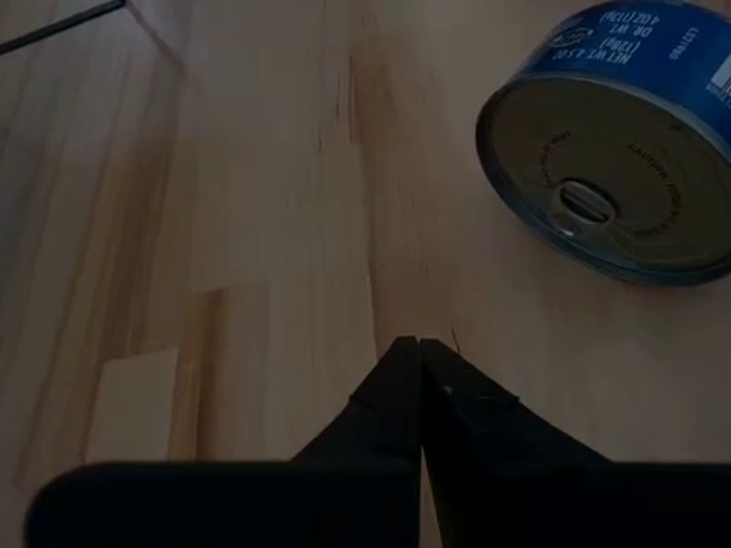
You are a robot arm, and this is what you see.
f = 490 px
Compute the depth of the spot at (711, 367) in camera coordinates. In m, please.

about 0.154 m

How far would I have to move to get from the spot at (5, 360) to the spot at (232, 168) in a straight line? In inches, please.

about 6.0 in

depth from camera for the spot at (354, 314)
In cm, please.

about 20.4 cm

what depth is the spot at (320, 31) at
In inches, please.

about 11.5 in

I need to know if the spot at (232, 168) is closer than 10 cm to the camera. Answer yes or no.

no

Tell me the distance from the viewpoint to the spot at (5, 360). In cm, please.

about 25.5 cm

